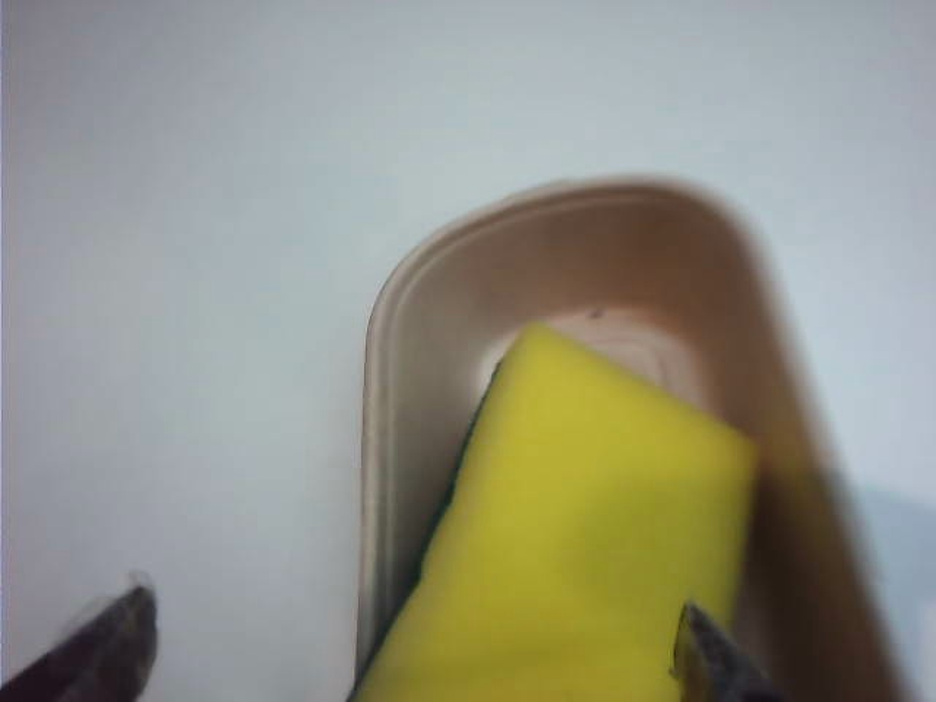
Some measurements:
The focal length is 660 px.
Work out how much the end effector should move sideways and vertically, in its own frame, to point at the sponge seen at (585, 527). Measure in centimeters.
The gripper should go 3.3 centimeters right and 3.2 centimeters down.
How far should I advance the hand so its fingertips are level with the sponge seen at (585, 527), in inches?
It's 1.8 inches.
